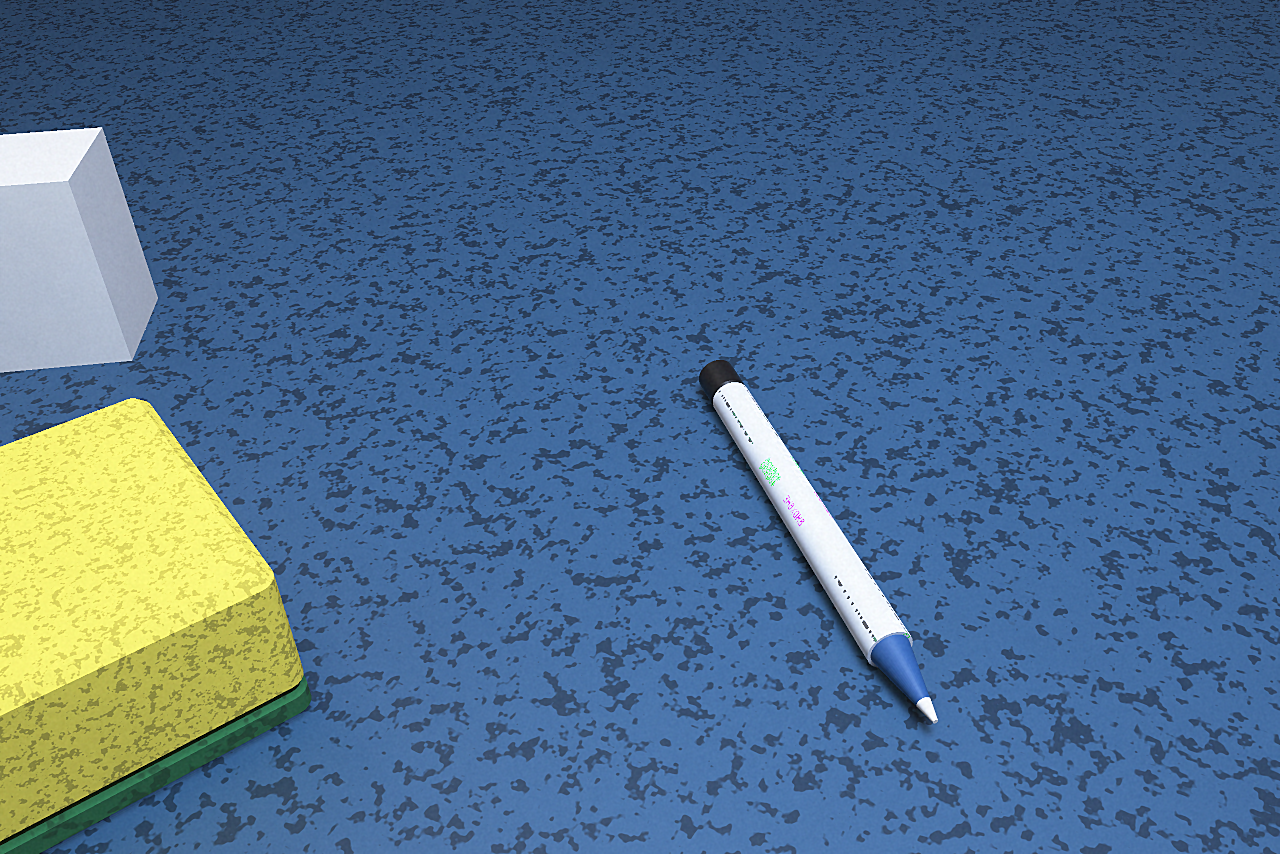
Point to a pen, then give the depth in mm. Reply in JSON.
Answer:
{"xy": [817, 535], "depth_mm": 233}

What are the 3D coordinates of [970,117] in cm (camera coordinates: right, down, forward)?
(12.2, -11.4, 42.3)

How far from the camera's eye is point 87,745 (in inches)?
7.26

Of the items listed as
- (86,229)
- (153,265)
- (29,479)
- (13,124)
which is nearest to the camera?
(29,479)

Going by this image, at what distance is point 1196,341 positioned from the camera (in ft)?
0.99

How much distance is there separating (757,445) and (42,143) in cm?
20.0

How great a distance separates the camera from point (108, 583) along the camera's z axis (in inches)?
7.52

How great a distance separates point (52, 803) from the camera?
18.6cm

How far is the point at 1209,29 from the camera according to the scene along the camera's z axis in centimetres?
49.1

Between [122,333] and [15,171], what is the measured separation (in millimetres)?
47

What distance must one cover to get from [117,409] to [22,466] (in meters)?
0.02

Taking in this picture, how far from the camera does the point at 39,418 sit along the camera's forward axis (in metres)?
0.29

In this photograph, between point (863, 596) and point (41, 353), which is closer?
point (863, 596)

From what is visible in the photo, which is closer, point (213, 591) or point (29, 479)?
point (213, 591)

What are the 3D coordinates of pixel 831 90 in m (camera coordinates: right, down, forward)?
(0.075, -0.132, 0.448)

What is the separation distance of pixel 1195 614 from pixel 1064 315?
11.1cm

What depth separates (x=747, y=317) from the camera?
0.32 m

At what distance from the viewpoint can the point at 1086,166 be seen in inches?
15.24
